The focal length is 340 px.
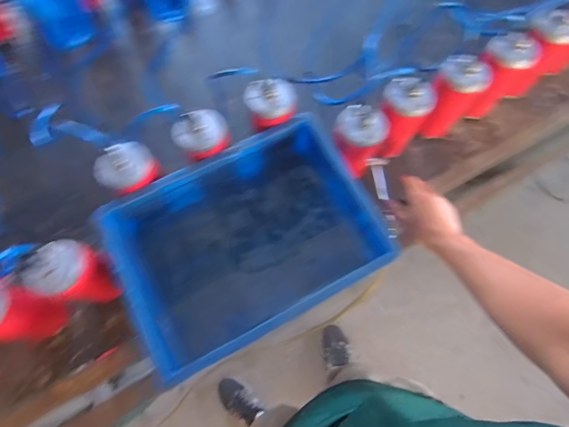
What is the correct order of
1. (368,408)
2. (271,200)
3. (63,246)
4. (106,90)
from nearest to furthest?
1. (368,408)
2. (63,246)
3. (271,200)
4. (106,90)

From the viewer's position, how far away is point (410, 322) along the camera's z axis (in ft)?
4.276

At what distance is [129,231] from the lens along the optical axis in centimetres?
54.5

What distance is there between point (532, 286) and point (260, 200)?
42.9 centimetres

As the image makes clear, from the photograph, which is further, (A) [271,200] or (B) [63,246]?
(A) [271,200]

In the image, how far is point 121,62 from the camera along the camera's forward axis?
78.1cm

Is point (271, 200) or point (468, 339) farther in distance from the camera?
point (468, 339)

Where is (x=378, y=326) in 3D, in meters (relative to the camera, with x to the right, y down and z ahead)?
(0.369, 0.444, 1.319)

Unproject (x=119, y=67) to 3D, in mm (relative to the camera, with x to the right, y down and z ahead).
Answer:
(-383, -339, 780)

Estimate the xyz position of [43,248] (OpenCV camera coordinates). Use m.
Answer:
(-0.345, 0.049, 0.480)

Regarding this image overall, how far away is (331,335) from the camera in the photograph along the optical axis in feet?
4.303

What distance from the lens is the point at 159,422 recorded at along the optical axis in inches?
47.81

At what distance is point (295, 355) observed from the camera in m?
1.270

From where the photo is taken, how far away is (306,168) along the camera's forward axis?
59.2 centimetres

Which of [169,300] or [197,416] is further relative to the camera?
[197,416]

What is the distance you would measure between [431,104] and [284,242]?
1.149 feet

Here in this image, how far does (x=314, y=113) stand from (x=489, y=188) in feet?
4.644

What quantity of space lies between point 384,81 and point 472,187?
4.800 ft

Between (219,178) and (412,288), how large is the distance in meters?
0.990

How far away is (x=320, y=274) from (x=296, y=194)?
152 mm

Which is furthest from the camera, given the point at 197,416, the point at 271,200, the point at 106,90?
the point at 197,416

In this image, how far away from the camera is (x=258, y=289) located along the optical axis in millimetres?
616

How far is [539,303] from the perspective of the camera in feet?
1.419
